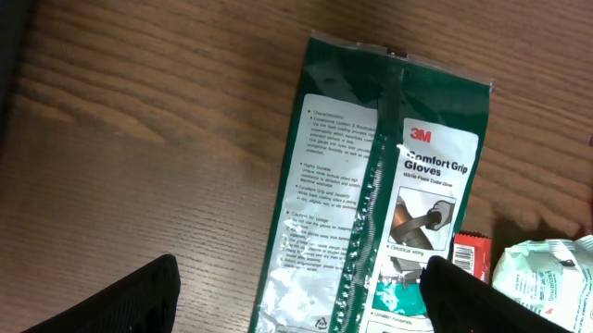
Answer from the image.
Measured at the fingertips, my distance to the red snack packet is 7 inches.
